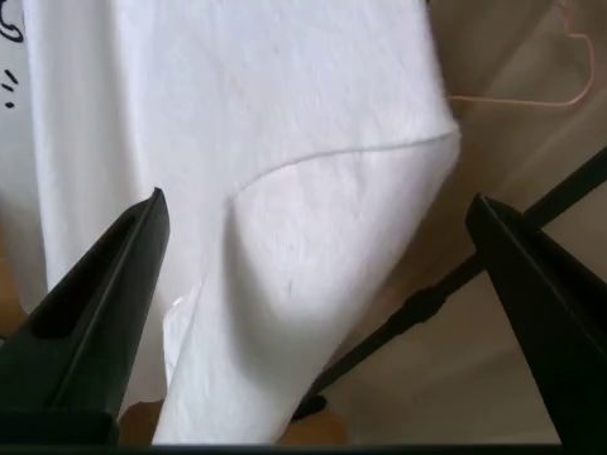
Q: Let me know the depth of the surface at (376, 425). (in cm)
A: ~122.3 cm
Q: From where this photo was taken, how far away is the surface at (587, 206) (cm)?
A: ~52.4 cm
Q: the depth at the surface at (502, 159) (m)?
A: ~0.597 m
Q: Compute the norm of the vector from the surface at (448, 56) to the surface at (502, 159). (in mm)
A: ~172 mm
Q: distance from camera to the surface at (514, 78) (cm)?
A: ~54.3 cm
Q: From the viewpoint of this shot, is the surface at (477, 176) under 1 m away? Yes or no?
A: yes
